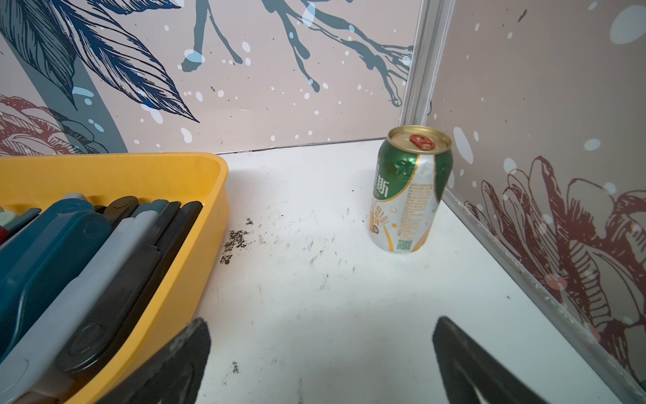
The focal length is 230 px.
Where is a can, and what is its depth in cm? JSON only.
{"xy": [416, 156], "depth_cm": 18.3}
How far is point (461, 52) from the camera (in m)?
0.348
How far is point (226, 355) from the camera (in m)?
0.179
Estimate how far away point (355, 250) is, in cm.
25.6
